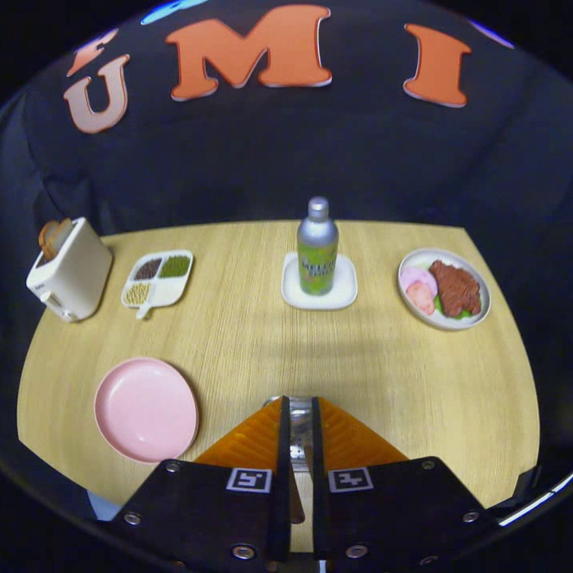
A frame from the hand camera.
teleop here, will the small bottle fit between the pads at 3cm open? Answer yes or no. No.
